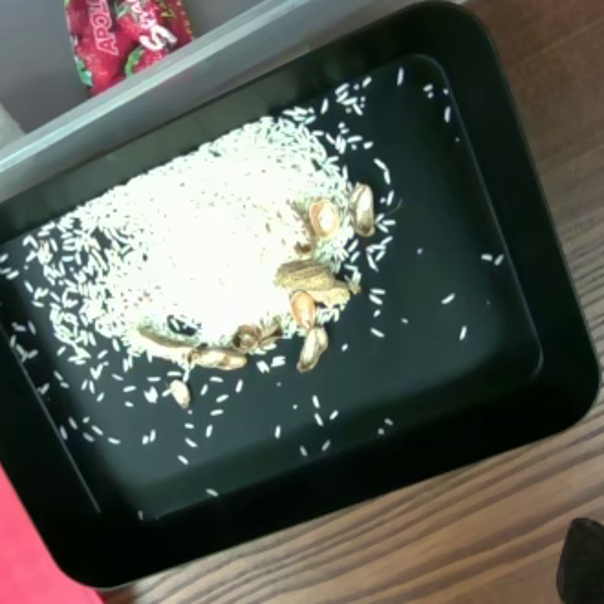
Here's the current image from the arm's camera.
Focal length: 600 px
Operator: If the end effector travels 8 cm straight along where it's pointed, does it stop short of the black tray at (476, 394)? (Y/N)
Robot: Y
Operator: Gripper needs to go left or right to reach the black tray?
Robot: right
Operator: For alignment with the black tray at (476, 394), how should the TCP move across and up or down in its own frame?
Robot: 10.0 cm right, 8.2 cm down
